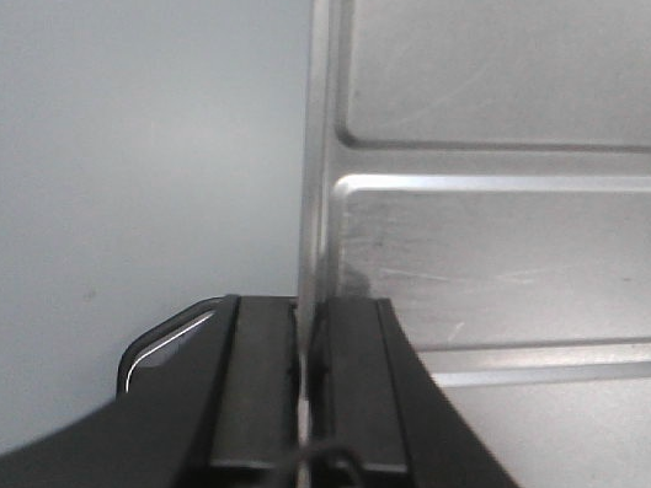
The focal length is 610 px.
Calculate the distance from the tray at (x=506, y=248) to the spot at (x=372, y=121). approximately 43mm
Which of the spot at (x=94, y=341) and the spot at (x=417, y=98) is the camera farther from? the spot at (x=94, y=341)
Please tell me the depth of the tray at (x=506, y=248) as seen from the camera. approximately 141mm
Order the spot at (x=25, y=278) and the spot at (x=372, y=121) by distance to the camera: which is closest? the spot at (x=372, y=121)
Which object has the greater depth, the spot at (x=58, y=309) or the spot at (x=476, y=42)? the spot at (x=58, y=309)
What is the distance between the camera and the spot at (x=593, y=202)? approximately 142mm
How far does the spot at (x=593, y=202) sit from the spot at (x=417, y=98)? approximately 48mm
